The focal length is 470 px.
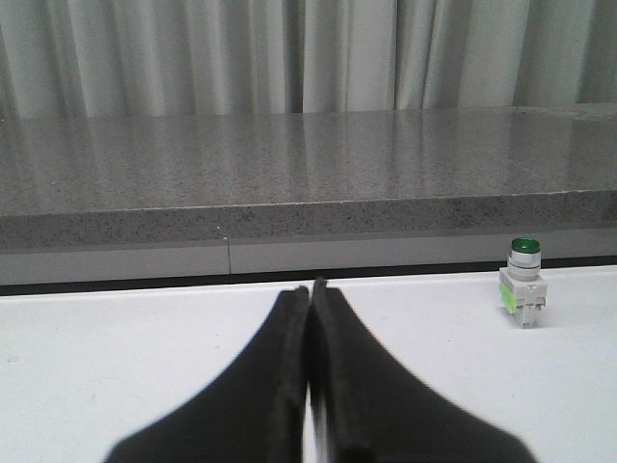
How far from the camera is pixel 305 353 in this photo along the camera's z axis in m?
0.10

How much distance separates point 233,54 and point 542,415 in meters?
0.94

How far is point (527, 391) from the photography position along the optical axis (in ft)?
1.22

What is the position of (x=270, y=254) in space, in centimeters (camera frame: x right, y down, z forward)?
(-4.4, 5.0, 53.8)

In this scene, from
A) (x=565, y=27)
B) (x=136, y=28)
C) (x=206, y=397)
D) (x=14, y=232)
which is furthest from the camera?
(x=565, y=27)

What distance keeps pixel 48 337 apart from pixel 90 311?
0.161 feet

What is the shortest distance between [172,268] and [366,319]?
22.6cm

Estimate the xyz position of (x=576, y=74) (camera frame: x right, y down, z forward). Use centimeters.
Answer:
(63.4, -32.0, 112.9)

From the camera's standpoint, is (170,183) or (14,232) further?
(170,183)

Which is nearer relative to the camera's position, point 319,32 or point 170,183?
point 170,183

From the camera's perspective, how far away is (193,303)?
0.50 m

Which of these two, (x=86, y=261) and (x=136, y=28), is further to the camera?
(x=136, y=28)

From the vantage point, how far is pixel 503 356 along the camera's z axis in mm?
413

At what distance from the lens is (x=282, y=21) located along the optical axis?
1.04 m

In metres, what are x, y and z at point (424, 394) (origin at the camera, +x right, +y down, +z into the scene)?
(0.017, 0.028, 0.072)

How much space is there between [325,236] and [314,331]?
0.42 metres

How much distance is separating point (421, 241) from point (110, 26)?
86.7 centimetres

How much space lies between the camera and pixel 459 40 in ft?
3.63

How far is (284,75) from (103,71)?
0.40 metres

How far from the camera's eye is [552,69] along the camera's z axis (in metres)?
1.14

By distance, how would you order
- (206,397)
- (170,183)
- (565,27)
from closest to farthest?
(206,397)
(170,183)
(565,27)

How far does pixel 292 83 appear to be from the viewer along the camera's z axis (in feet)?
3.63

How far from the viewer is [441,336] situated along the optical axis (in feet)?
1.45
